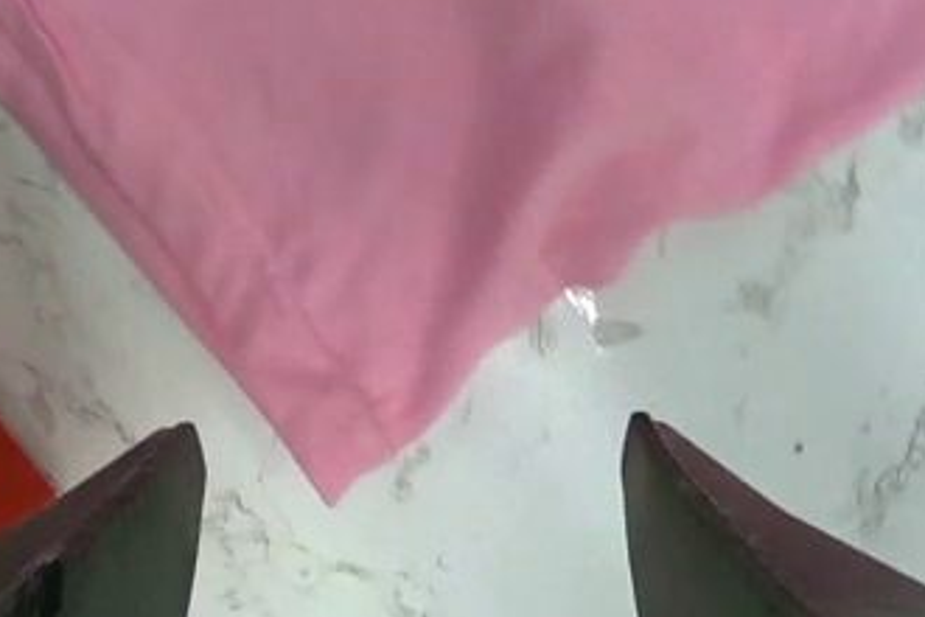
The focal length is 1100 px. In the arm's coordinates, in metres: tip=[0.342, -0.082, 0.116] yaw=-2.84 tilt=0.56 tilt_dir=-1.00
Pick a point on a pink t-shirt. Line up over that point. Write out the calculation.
Pink t-shirt: at (433, 51)
Where the gripper would land: (488, 241)
Gap right in the image: about -0.013 m
Gap up in the image: about 0.041 m
Image right, in the arm's axes = (cos(yaw), sin(yaw)) = (cos(-2.84), sin(-2.84)) = (-0.955, -0.297)
Image up, in the arm's axes = (-sin(yaw), cos(yaw)) = (0.297, -0.955)
Move = gap right * image right + gap up * image up = -0.013 * (-0.955, -0.297) + 0.041 * (0.297, -0.955) = (0.025, -0.035) m
New position = tip + move = (0.342, -0.082) + (0.025, -0.035) = (0.367, -0.117) m
Distance to move = sqrt(0.025^2 + (-0.035)^2) = 0.043 m
Lined up before the move (within 0.02 m)? 0.043 >= 0.02, so no
